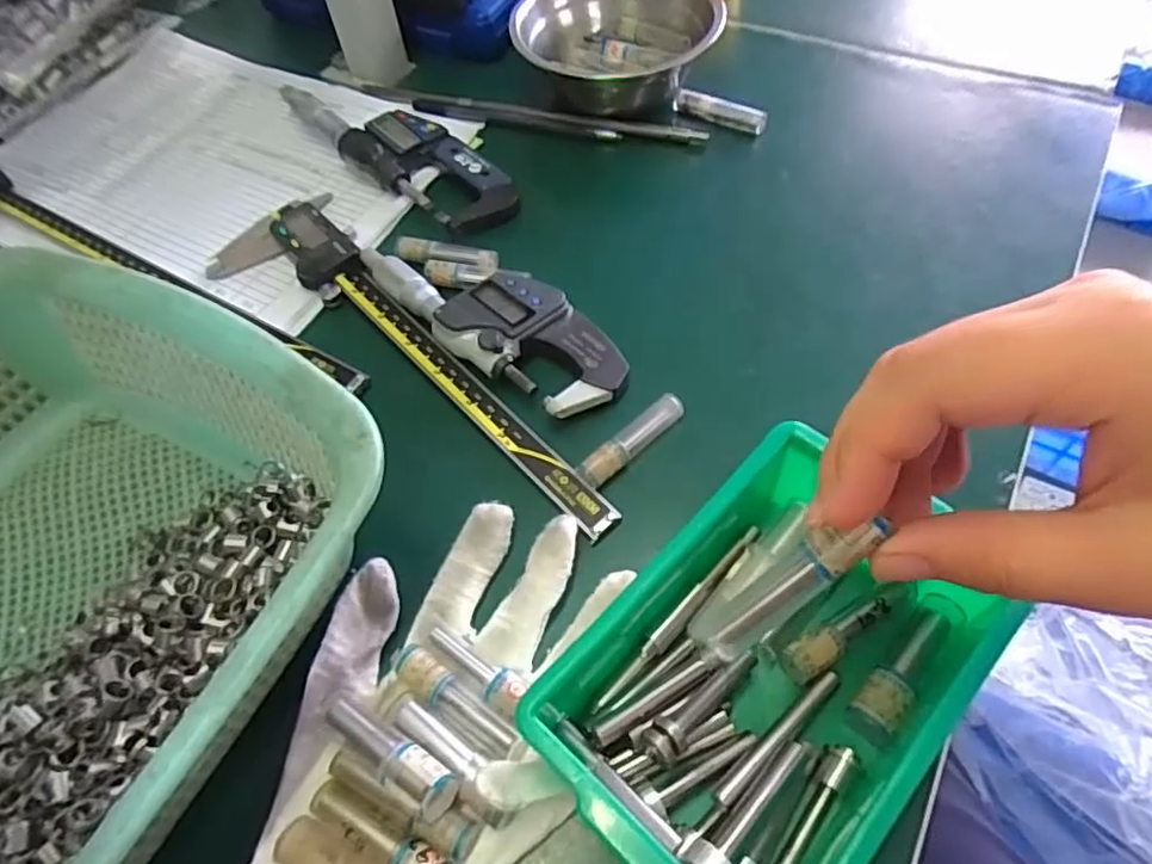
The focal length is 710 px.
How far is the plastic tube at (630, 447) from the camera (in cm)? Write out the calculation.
Opposite edges: (583, 481), (679, 398)
Real span ≈ 5.7 cm
Span in pixels = √((679 − 583)² + (481 − 398)²) = 127 px
Distance = focal length × real span ÷ span in pixels = 710 × 5.7 ÷ 127 = 31.9 cm
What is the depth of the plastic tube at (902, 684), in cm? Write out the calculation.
Opposite edges: (944, 610), (864, 738)
Real span ≈ 5.3 cm
Span in pixels = √((944 − 864)² + (738 − 610)²) = 151 px
Distance = focal length × real span ÷ span in pixels = 710 × 5.3 ÷ 151 = 24.9 cm
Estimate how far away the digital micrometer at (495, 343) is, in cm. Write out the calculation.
Opposite edges: (364, 249), (612, 401)
Real span ≈ 14.6 cm
Span in pixels = √((612 − 364)² + (401 − 249)²) = 291 px
Distance = focal length × real span ÷ span in pixels = 710 × 14.6 ÷ 291 = 35.6 cm
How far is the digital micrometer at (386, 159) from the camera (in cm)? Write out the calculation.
Opposite edges: (286, 85), (503, 223)
Real span ≈ 15.9 cm
Span in pixels = √((503 − 286)² + (223 − 85)²) = 257 px
Distance = focal length × real span ÷ span in pixels = 710 × 15.9 ÷ 257 = 43.9 cm
